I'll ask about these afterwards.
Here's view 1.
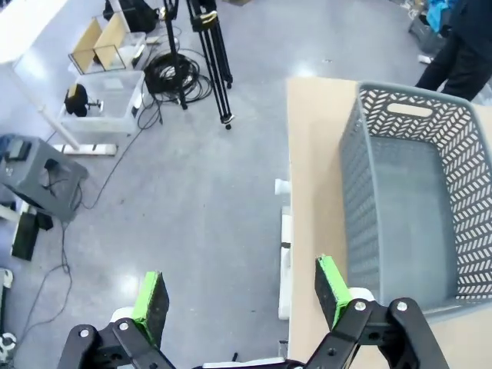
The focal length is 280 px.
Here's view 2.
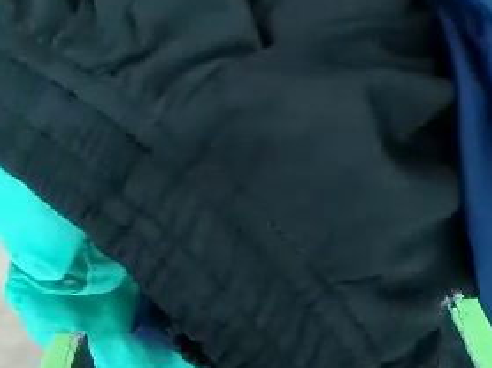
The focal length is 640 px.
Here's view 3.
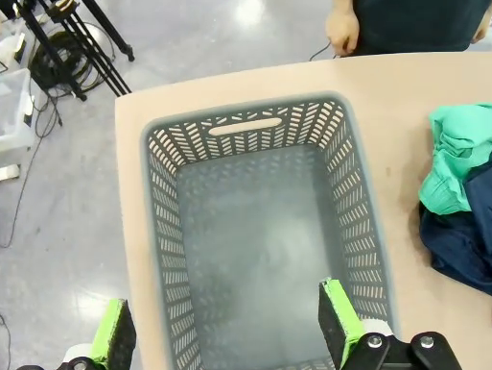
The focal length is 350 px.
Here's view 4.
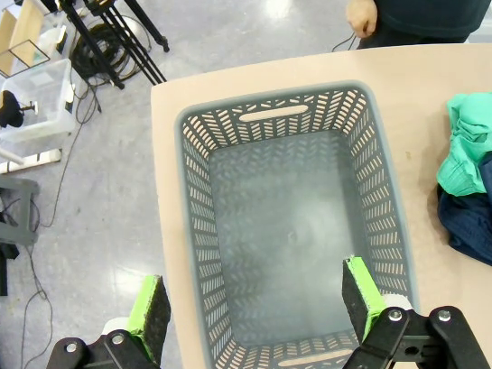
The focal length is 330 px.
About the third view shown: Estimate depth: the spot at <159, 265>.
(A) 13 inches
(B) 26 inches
A
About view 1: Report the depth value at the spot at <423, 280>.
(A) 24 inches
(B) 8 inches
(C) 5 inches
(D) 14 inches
D
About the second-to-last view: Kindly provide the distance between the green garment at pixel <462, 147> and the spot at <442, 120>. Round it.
2 inches
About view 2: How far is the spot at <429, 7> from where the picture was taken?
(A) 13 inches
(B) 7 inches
B
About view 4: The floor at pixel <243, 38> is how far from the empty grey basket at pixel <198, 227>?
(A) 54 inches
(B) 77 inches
A
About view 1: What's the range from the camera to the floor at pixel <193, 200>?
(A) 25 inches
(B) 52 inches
B
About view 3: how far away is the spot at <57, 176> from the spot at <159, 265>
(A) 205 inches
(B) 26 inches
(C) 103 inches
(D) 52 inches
D
